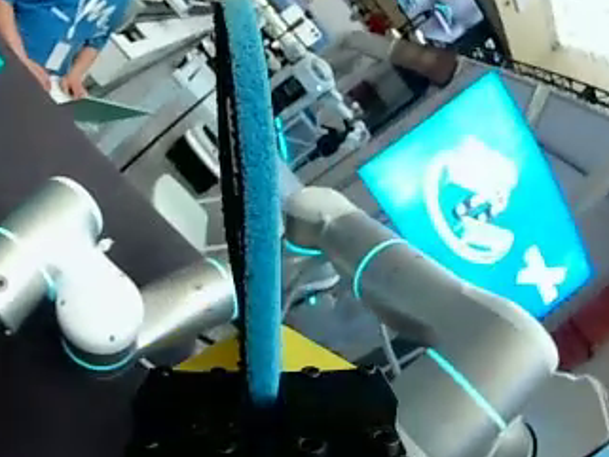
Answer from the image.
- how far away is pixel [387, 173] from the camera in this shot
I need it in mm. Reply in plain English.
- The depth of pixel [387, 173] is 1437 mm.
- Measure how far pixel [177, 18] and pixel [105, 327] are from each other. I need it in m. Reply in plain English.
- The distance from pixel [177, 18] to pixel [105, 327] is 4.250 m.
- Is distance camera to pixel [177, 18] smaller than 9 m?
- yes
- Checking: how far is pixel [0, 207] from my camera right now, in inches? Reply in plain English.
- From the viewpoint of this photo, pixel [0, 207] is 20.4 in away.
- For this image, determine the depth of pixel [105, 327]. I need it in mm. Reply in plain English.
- Pixel [105, 327] sits 371 mm from the camera.
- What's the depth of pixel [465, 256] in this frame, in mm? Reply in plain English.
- Seen from the camera, pixel [465, 256] lies at a depth of 1493 mm.
